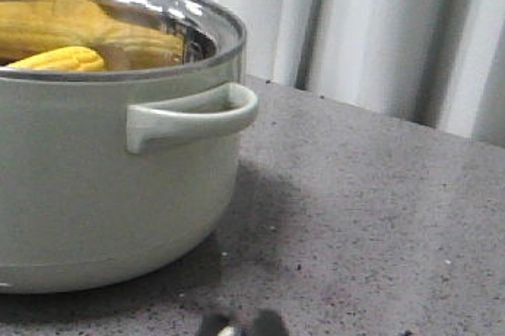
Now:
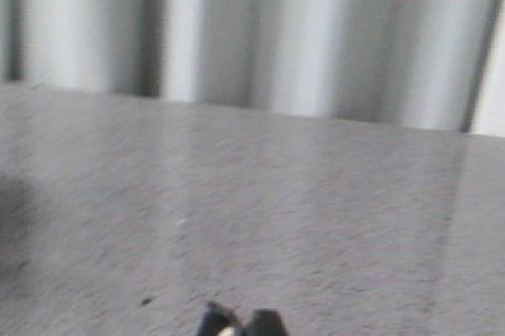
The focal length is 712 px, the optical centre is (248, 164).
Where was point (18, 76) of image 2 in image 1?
[305, 86]
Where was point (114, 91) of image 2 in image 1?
[393, 114]
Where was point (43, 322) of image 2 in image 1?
[311, 328]
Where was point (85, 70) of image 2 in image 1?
[368, 91]
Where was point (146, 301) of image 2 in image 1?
[407, 334]
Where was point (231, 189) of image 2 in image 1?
[501, 239]
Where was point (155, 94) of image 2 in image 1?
[431, 123]
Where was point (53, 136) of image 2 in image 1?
[332, 149]
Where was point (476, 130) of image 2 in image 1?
out of view
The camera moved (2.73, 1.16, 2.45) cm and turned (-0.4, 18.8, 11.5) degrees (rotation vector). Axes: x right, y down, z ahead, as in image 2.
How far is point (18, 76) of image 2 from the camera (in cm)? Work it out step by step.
Same point in image 1: (305, 86)
Lens distortion: small
Corrected for the turn = (305, 86) rotated by (0.4, -18.8, -11.5) degrees = (51, 92)
Shift in x = 51 - 18 = 33 px
Pixels from centre = 51 - 248 = -197 px
Depth = (focal length * move right - pixels from centre * move ahead) / shift = (712 * 2.73 - (-197) * 2.45) / 33 = (1943.76 - (-482.65)) / 33 = 2426.41 / 33 = 73.5 cm
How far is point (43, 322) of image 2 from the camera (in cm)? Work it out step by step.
Same point in image 1: (311, 328)
Lens distortion: small
Corrected for the turn = (311, 328) rotated by (0.4, -18.8, -11.5) degrees = (108, 333)
Shift in x = 108 - 43 = 65 px
Pixels from centre = 108 - 248 = -140 px
Depth = (focal length * move right - pixels from centre * move ahead) / shift = (712 * 2.73 - (-140) * 2.45) / 65 = (1943.76 - (-343)) / 65 = 2286.76 / 65 = 35.2 cm
